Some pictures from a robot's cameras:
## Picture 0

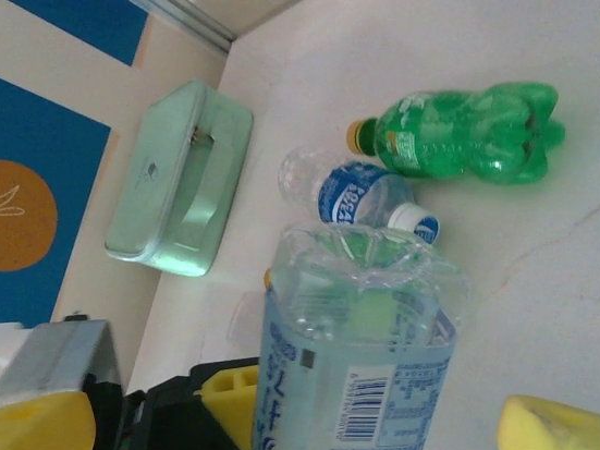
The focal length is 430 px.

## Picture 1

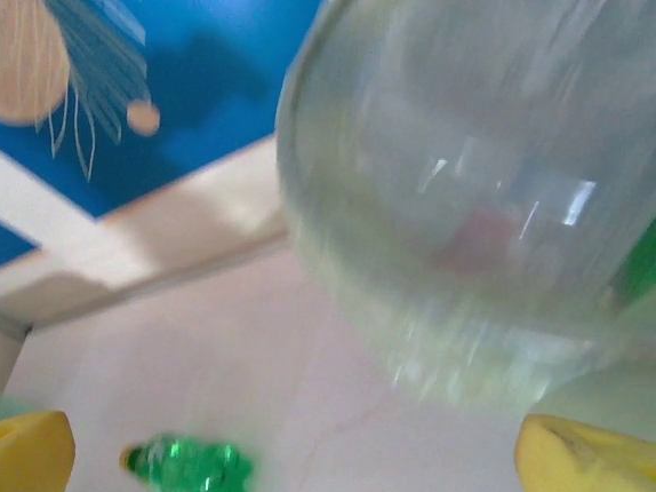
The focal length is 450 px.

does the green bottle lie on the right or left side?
Left.
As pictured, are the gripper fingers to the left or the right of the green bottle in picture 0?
Left.
